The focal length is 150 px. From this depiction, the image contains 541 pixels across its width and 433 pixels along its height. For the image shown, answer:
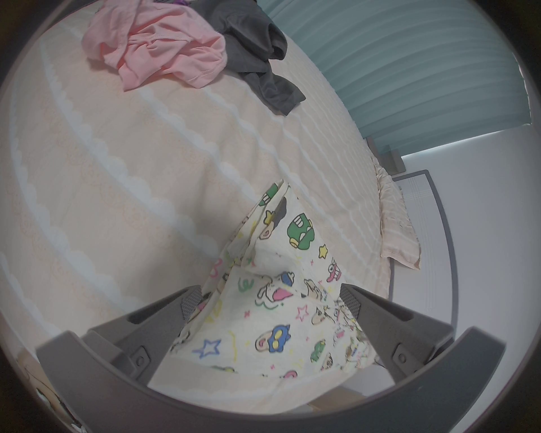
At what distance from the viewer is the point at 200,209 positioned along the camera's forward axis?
127 mm

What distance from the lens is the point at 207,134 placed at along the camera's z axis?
14.3cm

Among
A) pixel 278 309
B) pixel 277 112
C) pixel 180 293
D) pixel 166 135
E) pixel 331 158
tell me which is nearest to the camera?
pixel 180 293

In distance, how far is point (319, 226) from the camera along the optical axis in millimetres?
248

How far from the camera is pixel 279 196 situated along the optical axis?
6.68 inches

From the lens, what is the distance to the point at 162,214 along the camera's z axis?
105 millimetres

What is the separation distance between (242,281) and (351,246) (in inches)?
12.22

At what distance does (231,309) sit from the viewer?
11.9cm

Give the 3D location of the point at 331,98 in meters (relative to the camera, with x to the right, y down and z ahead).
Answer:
(0.320, -0.614, 0.596)

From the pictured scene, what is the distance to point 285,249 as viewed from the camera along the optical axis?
0.570 feet

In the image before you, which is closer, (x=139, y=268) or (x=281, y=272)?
(x=139, y=268)

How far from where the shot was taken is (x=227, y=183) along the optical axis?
0.491 feet

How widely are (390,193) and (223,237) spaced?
102.6 cm

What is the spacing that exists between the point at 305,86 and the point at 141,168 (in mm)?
528

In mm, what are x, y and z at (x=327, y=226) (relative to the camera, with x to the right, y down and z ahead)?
(109, 19, 268)

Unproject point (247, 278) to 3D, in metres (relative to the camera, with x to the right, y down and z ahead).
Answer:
(-0.023, 0.062, 0.140)

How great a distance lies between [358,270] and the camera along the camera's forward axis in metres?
0.354

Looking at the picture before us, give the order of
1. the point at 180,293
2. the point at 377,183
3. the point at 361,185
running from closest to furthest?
1. the point at 180,293
2. the point at 361,185
3. the point at 377,183

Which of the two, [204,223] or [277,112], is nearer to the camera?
[204,223]

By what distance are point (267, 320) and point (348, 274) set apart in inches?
9.94

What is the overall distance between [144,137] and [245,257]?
152 millimetres

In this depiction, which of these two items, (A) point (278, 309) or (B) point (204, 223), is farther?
(A) point (278, 309)

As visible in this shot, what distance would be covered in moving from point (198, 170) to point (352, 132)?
0.860 meters
